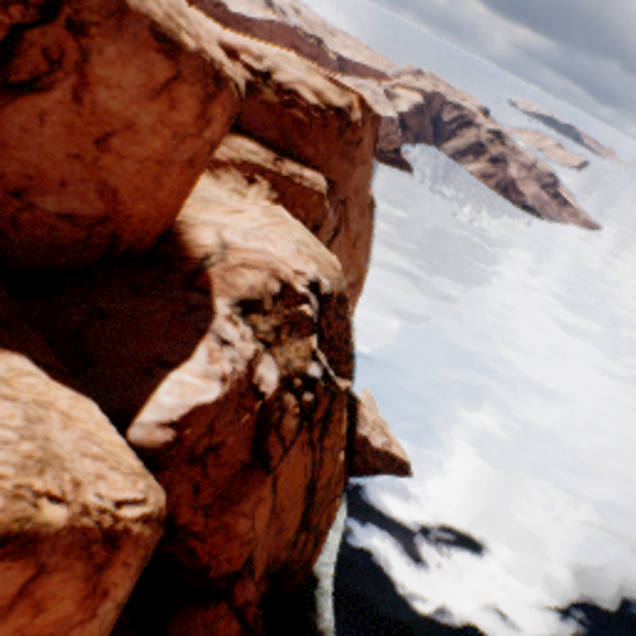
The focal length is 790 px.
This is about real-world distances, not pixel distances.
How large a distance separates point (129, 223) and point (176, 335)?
4502 mm

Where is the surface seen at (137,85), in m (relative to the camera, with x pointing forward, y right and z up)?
(26.23, -5.48, 7.38)

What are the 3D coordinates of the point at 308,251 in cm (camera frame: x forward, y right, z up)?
(3388, -18, 283)

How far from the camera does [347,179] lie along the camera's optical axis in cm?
5079

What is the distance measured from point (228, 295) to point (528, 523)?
32.1 meters

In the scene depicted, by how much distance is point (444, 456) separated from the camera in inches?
2179

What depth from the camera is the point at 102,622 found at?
20.6 m

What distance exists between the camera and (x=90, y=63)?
81.4 ft

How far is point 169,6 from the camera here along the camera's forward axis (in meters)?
27.1

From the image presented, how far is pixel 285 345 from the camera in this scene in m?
29.9

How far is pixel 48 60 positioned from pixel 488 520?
126ft

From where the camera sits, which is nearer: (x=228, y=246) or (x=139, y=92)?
(x=139, y=92)

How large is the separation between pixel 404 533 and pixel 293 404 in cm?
2051

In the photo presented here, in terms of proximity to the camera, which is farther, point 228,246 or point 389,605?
point 389,605

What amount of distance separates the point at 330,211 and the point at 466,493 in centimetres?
2085

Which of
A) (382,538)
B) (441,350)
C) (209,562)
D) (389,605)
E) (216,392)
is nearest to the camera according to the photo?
(216,392)

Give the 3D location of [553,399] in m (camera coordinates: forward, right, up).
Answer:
(71.51, 22.22, -7.65)

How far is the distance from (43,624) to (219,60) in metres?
18.8

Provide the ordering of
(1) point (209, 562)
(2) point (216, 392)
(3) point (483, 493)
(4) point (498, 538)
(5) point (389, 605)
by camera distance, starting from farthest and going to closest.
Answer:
(3) point (483, 493), (4) point (498, 538), (5) point (389, 605), (1) point (209, 562), (2) point (216, 392)

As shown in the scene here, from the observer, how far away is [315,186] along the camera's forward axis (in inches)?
1798

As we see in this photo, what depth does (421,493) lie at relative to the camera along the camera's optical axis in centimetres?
5033

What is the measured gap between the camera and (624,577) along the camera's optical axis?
50.6 m

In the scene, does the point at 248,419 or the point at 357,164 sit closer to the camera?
the point at 248,419
